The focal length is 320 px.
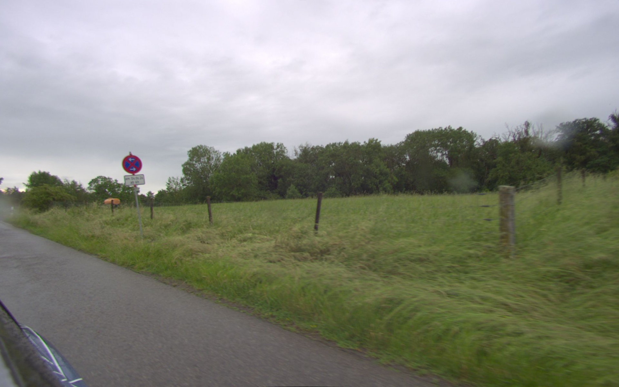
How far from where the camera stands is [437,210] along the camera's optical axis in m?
10.0

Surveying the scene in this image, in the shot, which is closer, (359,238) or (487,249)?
(487,249)

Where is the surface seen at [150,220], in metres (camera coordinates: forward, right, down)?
(13.62, -6.55, 1.16)

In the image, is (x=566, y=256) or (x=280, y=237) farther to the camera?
(x=280, y=237)

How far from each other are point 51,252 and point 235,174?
64.7 m

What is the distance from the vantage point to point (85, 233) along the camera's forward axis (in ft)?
36.2

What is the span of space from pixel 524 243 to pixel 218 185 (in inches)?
2790

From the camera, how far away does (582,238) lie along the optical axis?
466cm

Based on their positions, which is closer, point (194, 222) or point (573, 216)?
point (573, 216)

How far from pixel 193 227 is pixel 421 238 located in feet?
25.9

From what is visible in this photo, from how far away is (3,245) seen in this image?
11.3 metres

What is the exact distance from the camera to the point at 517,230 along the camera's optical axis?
4743 mm

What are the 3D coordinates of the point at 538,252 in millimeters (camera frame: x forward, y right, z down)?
(4535, 3299, 824)

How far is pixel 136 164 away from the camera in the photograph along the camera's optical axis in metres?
10.3

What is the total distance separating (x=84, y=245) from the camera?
10.2m

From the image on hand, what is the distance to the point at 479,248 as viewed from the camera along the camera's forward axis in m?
4.96

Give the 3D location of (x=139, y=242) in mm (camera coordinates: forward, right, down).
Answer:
(8564, -4411, 1288)

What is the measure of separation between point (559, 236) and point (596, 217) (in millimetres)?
790

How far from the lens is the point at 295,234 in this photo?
7.20m

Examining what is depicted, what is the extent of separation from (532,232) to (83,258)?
1020 cm

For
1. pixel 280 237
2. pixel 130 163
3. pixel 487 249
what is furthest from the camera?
pixel 130 163

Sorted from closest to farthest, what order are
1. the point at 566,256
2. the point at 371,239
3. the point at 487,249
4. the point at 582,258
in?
the point at 582,258 < the point at 566,256 < the point at 487,249 < the point at 371,239

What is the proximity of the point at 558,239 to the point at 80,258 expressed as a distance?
10496 millimetres
